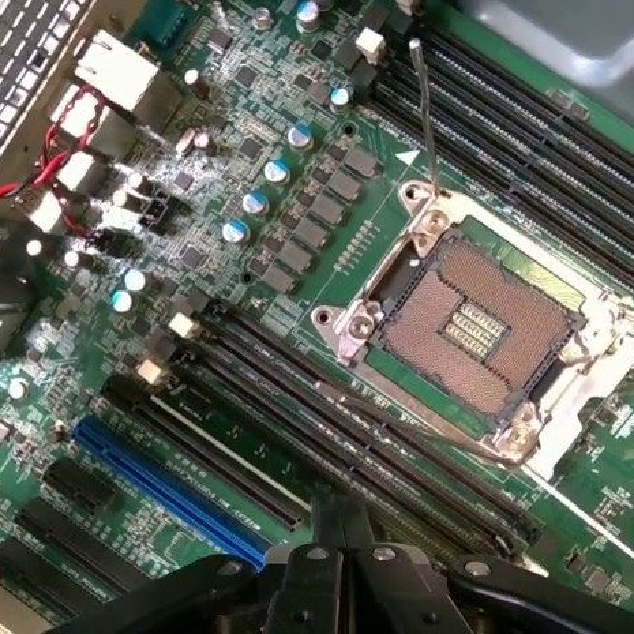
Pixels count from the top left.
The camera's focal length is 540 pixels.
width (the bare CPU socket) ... 59 mm
